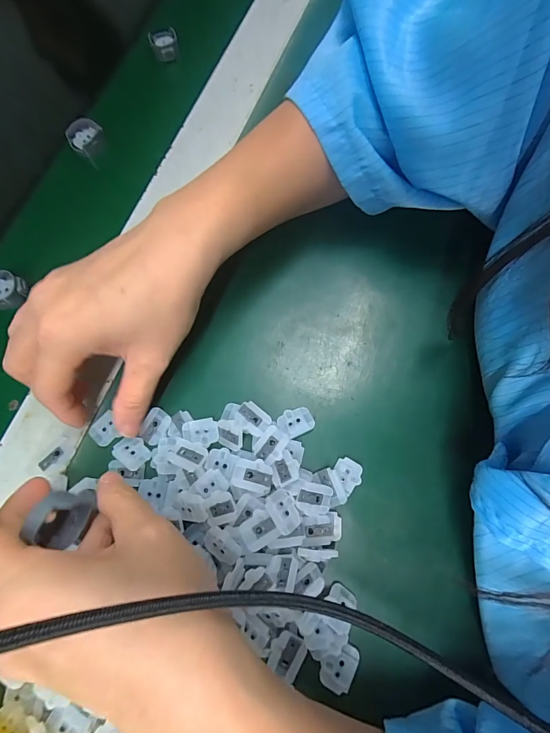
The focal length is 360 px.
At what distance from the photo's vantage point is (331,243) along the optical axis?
26.3 centimetres

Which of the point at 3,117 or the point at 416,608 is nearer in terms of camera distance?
the point at 416,608

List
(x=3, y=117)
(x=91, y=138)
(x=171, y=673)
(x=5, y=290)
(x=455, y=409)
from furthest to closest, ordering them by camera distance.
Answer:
(x=3, y=117), (x=91, y=138), (x=5, y=290), (x=455, y=409), (x=171, y=673)

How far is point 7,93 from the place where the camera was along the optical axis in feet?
3.521

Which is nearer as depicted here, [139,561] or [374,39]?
[139,561]

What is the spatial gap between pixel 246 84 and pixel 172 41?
94 millimetres

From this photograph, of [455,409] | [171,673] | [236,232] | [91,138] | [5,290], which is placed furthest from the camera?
[91,138]

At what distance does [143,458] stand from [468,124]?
0.253m

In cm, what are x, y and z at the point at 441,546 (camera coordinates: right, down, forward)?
(9.8, 10.6, 21.0)

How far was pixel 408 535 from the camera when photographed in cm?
21.2

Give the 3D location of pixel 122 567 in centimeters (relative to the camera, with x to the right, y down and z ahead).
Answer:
(-5.8, 7.7, 13.6)

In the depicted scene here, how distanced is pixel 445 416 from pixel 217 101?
0.310 m

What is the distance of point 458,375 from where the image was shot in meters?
0.230

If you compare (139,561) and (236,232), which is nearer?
(139,561)

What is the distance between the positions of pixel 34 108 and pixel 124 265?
1.383m

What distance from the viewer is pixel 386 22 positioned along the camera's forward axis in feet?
0.640

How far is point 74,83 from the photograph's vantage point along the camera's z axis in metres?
1.037

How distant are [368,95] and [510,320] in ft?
0.482

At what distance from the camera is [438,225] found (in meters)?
0.247

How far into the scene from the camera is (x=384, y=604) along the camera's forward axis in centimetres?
19.9

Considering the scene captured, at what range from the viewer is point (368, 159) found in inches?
8.22

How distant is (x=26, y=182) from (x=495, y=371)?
1676mm

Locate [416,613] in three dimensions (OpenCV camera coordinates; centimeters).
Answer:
(7.8, 13.6, 19.7)
